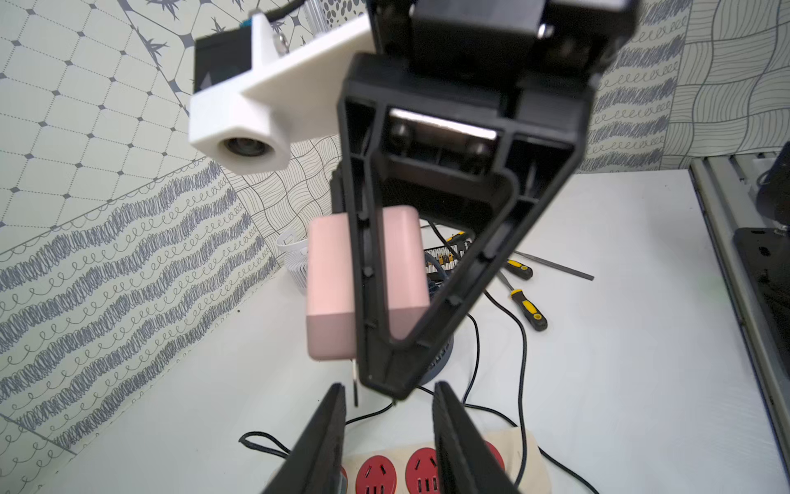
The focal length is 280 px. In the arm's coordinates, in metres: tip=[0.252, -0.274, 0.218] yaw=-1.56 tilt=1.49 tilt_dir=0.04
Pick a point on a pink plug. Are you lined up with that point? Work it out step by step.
Pink plug: pixel (329, 278)
Where the gripper would land if lowered straight down: (390, 397)
Error right in the image ≈ -0.009 m
Error up in the image ≈ 0.019 m
Image right, in the arm's axes = (cos(yaw), sin(yaw)) = (cos(-1.56), sin(-1.56)) = (0.011, -1.000)
Image up, in the arm's axes = (-sin(yaw), cos(yaw)) = (1.000, 0.011)
Move = error right * image right + error up * image up = -0.009 * (0.011, -1.000) + 0.019 * (1.000, 0.011) = (0.019, 0.009) m
New position = tip + move = (0.252, -0.274) + (0.019, 0.009) = (0.271, -0.265) m
Distance to move = sqrt(0.019^2 + 0.009^2) = 0.021 m
Lined up (within 0.02 m)? 0.021 >= 0.02, so no
